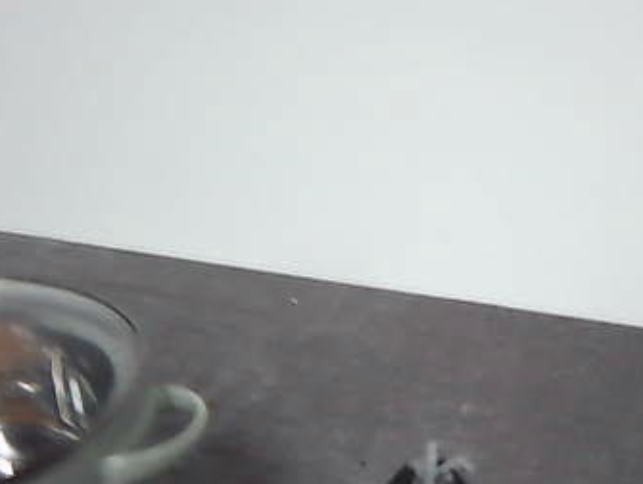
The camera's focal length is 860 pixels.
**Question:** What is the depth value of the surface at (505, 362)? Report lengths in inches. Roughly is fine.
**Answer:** 28 inches

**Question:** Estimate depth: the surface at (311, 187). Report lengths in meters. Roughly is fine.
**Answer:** 0.85 meters

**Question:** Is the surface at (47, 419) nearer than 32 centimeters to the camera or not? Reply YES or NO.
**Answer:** NO

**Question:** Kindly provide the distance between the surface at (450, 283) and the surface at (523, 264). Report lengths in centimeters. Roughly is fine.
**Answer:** 8 centimeters

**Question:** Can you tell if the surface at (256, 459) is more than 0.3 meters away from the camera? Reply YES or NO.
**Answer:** YES

